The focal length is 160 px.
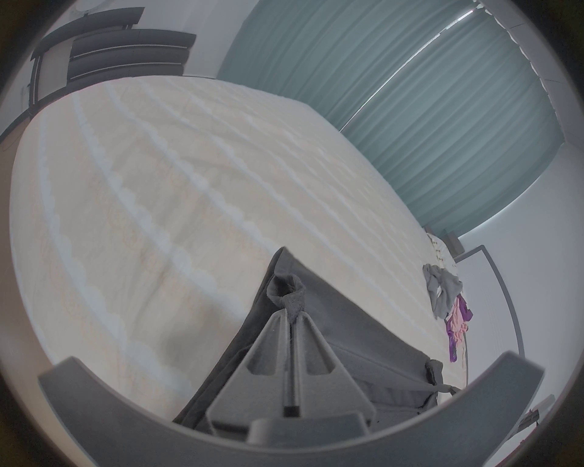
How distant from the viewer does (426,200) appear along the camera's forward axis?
1302 mm

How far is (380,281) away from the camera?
281 mm

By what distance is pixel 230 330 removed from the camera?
0.372 feet

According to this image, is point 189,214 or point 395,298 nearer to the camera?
point 189,214

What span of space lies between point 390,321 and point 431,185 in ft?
5.481

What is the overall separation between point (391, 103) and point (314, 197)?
1529mm

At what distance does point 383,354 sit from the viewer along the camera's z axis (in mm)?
173

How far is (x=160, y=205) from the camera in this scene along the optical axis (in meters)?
0.126

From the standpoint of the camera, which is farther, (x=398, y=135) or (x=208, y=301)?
(x=398, y=135)

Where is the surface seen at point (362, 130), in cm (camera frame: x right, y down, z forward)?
(66.0, -95.6, 123.3)

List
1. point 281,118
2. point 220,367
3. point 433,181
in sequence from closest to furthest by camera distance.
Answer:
1. point 220,367
2. point 281,118
3. point 433,181

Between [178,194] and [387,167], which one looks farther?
[387,167]

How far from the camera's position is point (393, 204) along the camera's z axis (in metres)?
0.749

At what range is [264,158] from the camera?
0.266 metres

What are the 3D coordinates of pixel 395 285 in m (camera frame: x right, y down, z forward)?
(0.242, 0.120, 0.313)

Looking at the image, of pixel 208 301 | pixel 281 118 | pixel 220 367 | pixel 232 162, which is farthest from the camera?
pixel 281 118

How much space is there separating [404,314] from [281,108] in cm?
80.2

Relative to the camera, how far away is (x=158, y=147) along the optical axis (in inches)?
5.86

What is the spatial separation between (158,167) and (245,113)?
298 millimetres

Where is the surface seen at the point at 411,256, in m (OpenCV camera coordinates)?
(0.447, 0.086, 0.497)

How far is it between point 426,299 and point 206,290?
2.091 ft

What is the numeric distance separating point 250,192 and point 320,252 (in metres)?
0.128

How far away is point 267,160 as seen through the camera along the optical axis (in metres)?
0.267
